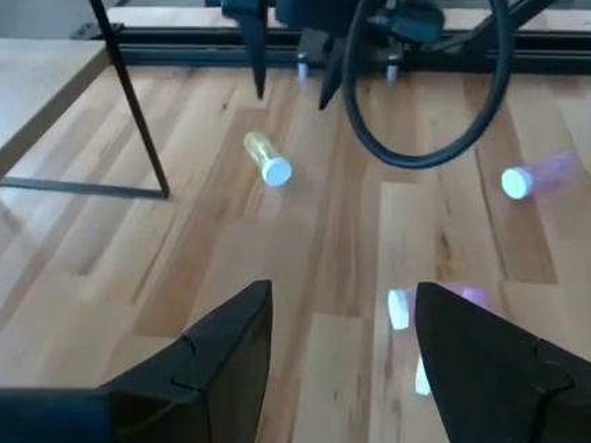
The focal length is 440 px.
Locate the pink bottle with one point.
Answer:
(474, 294)

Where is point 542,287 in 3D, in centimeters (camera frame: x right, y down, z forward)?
(17.7, 4.8, 30.9)

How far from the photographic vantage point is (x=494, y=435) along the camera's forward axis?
7.0 cm

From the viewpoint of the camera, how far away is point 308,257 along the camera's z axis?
345mm

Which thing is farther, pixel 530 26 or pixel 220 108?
pixel 530 26

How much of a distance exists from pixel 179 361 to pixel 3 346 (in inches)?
12.37

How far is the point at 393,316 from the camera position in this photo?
29.6 centimetres

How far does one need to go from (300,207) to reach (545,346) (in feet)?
1.04

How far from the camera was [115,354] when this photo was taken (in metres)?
0.30

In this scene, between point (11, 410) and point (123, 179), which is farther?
point (123, 179)

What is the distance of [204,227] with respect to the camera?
1.237 ft

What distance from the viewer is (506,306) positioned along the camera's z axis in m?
0.30

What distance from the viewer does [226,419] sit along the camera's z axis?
0.213ft

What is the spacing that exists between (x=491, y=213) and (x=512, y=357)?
0.32m

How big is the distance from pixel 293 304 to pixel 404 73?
339 mm

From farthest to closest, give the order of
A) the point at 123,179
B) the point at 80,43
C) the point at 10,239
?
the point at 123,179
the point at 10,239
the point at 80,43

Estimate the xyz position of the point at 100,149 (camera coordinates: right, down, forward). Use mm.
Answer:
(-201, -74, 465)

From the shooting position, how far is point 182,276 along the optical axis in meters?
0.34
